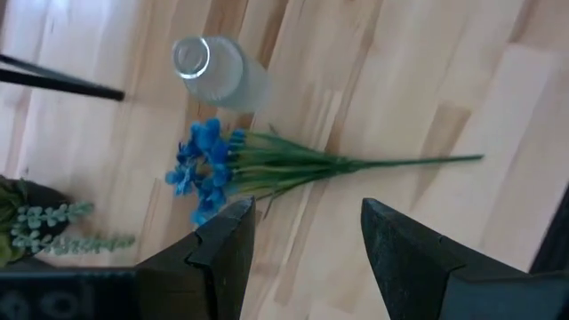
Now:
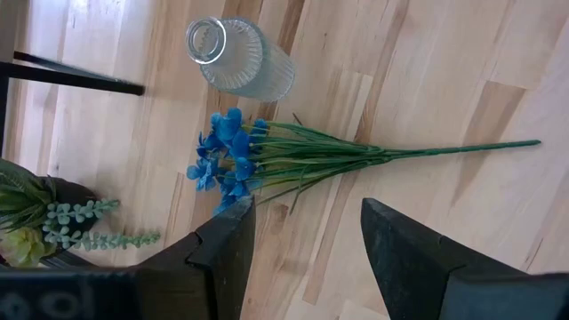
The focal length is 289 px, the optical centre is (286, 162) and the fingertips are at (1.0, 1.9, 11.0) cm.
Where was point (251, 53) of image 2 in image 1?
[231, 70]
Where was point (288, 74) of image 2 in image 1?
[265, 88]
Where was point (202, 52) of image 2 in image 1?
[186, 66]
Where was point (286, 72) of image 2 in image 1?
[263, 87]
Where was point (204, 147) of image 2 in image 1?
[183, 153]
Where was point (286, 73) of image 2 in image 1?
[263, 88]
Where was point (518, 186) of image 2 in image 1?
[466, 195]
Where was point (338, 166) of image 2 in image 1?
[310, 174]
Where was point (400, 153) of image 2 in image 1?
[366, 164]
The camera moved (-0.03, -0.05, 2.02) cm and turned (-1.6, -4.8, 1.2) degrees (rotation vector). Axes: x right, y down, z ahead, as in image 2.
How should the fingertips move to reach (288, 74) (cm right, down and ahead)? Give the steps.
In image 1: (265, 88)
Lens distortion: small
With the camera's turn undone = (265, 88) rotated by (1.6, 4.8, -1.2) degrees = (288, 80)
Parallax in y = 80 - 74 = 6 px, too small to triangulate
Depth by eye ~ 28.2 cm
Right of the camera = (x - centre x) * depth / focal length = (288 - 286) * 28.2 / 289 = 0.2 cm
Down from the camera = (y - centre y) * depth / focal length = (74 - 162) * 28.2 / 289 = -8.6 cm
From the fingertips = (right, down, depth) - fingertips = (0.2, -8.6, 28.2) - (1.0, 1.9, 11.0) = (-0.8, -10.5, 17.2) cm
Between the fingers? no
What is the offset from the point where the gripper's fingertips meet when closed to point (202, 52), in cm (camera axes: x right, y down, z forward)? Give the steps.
In image 1: (186, 66)
Lens distortion: small
With the camera's turn undone = (186, 66) rotated by (1.6, 4.8, -1.2) degrees = (210, 61)
Parallax in y = 61 - 52 = 9 px, too small to triangulate
Depth by eye ~ 19.0 cm
Right of the camera = (x - centre x) * depth / focal length = (202 - 286) * 19.0 / 289 = -5.5 cm
Down from the camera = (y - centre y) * depth / focal length = (52 - 162) * 19.0 / 289 = -7.2 cm
From the fingertips = (right, down, depth) - fingertips = (-5.5, -7.2, 19.0) - (1.0, 1.9, 11.0) = (-6.5, -9.1, 8.0) cm
Between the fingers? no
